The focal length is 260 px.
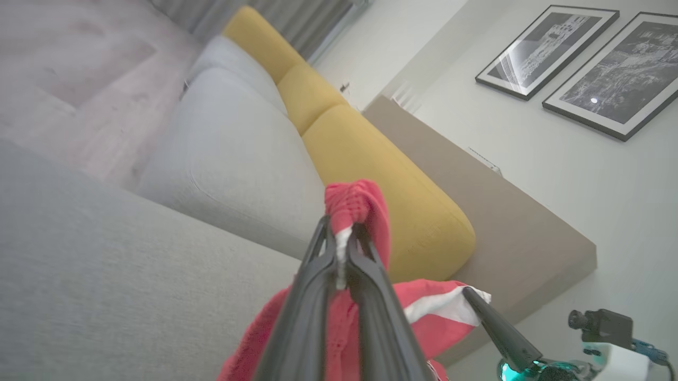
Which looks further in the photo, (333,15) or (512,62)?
(333,15)

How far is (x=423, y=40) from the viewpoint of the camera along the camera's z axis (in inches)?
68.80

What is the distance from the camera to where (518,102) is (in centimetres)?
135.6

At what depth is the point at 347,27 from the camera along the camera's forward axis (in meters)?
2.85

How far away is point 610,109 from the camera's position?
103.6 centimetres

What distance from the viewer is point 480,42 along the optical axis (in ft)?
5.71

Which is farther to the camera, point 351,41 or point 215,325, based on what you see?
point 351,41

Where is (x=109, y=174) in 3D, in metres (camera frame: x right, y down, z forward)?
(-0.698, -0.085, 0.764)

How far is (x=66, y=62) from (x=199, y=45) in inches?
80.26

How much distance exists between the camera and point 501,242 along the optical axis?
2.861 ft

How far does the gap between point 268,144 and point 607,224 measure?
1.25m

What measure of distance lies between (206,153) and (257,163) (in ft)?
0.47

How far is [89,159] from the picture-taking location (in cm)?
75.1

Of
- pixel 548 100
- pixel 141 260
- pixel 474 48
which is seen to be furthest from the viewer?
pixel 474 48

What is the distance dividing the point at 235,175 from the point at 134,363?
443mm

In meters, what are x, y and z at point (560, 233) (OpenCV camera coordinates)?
(0.679, 0.095, 0.773)

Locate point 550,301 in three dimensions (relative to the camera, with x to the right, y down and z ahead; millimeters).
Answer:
(716, 338, 854)

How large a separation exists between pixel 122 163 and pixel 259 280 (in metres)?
0.79

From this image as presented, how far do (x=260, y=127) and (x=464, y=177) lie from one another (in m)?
0.84

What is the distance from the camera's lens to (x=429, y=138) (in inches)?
51.94

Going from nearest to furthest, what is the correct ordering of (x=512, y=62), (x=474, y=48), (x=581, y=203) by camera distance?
(x=581, y=203) < (x=512, y=62) < (x=474, y=48)

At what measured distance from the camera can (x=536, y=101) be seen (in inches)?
50.77

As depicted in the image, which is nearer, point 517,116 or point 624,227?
point 624,227
